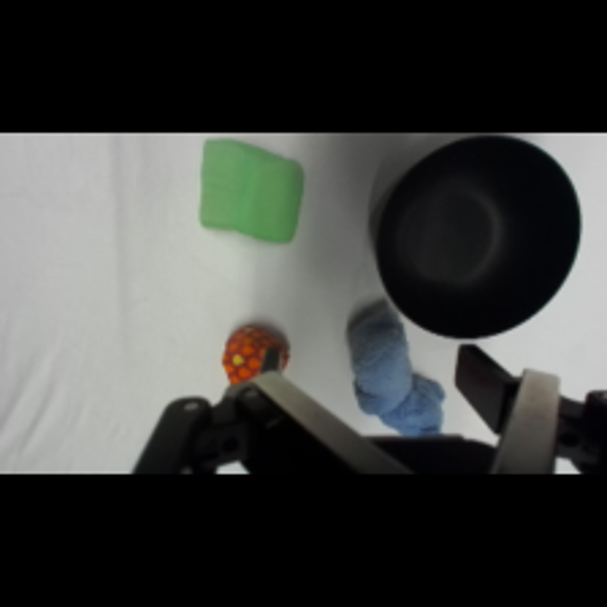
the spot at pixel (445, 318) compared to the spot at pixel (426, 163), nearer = spot at pixel (426, 163)
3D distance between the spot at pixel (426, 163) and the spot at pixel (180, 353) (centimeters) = 32.6
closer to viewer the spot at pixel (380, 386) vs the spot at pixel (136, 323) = spot at pixel (380, 386)
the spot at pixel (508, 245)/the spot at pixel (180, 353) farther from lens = spot at pixel (180, 353)
